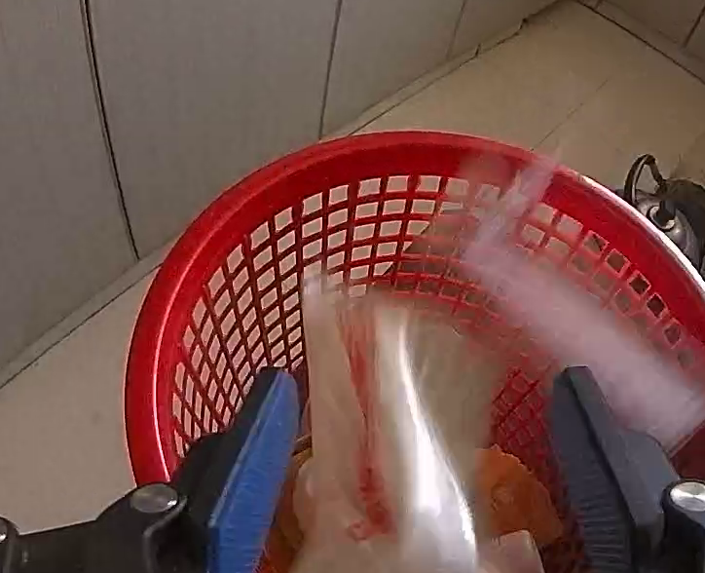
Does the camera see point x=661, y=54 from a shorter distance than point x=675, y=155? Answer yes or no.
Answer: no
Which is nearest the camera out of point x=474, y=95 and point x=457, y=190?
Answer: point x=457, y=190
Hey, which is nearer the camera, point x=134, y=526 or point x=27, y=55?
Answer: point x=134, y=526
